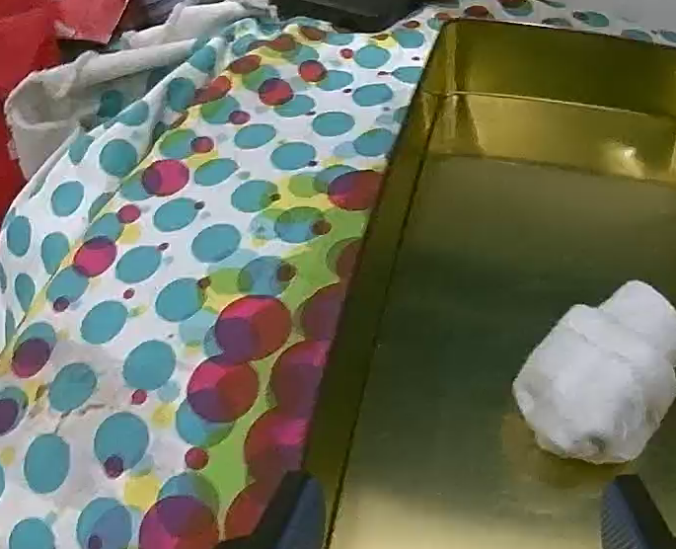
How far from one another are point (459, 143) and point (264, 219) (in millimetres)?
106

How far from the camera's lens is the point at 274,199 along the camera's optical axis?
300 millimetres

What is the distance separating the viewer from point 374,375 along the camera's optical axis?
21.9 centimetres

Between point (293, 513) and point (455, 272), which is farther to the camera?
point (455, 272)

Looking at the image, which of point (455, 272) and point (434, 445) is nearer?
point (434, 445)

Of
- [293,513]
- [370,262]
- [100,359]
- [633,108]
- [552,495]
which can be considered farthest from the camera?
[633,108]

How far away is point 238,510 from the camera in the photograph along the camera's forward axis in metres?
0.196

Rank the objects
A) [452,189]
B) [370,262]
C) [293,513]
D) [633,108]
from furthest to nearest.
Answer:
[633,108], [452,189], [370,262], [293,513]

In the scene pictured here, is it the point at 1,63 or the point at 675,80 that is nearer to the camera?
the point at 675,80

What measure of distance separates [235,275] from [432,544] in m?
0.144

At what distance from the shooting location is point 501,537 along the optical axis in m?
0.175

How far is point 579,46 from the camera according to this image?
0.292m

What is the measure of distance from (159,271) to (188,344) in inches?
1.87

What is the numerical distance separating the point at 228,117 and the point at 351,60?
0.302 ft

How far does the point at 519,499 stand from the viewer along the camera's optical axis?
18.2cm

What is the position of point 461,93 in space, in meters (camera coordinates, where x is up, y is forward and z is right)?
(0.104, 0.333, 0.067)

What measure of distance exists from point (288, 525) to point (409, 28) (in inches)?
14.80

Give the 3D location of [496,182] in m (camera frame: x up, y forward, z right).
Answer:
(0.045, 0.284, 0.075)

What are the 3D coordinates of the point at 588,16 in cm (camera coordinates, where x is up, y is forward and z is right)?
(20.6, 41.6, 18.5)

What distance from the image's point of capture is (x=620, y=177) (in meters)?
0.280

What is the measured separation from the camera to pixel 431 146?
0.305m

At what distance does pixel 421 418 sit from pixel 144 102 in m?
0.270

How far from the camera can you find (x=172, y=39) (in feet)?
1.315
